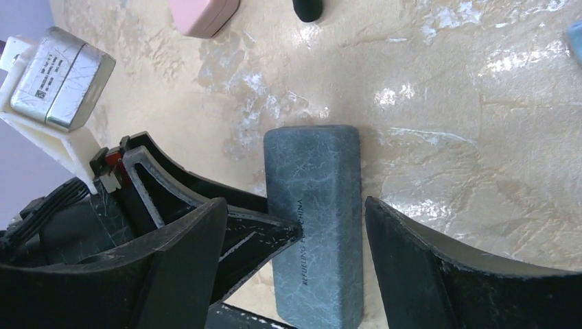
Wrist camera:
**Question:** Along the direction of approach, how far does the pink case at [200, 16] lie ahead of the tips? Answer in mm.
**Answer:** 188mm

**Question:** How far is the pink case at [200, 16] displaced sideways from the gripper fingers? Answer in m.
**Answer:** left: 0.080m

